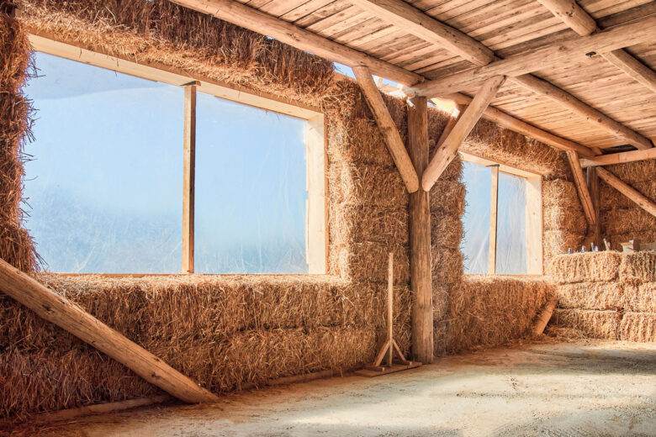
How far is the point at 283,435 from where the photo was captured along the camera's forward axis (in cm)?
314

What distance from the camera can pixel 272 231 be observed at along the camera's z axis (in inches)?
215

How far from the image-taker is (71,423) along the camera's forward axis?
11.0ft

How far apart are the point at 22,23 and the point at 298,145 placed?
2.76m

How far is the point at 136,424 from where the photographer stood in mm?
3359

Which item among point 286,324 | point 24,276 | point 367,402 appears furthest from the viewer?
point 286,324

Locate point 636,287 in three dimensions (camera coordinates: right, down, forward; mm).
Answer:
(3930, 885, 7266)

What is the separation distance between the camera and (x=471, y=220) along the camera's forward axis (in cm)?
905

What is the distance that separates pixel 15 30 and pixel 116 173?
119 centimetres

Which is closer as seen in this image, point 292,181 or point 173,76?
point 173,76

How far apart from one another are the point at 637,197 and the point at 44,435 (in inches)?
327

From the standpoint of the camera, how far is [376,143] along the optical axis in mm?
5652

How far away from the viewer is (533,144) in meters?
8.09

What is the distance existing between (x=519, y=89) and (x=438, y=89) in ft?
3.66

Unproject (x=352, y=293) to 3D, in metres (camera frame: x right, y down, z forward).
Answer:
(0.23, 0.70, 5.26)

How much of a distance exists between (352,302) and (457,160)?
7.59 feet

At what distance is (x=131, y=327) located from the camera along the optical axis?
380 cm

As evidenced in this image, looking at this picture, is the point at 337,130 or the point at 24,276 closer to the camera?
the point at 24,276

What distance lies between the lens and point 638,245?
24.8 feet

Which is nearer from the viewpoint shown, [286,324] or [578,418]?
[578,418]

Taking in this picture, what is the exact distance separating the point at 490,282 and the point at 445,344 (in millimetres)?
1184

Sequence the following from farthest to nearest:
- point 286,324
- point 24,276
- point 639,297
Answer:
point 639,297
point 286,324
point 24,276

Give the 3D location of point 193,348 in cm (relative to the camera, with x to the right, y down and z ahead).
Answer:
(-96, 93, 409)
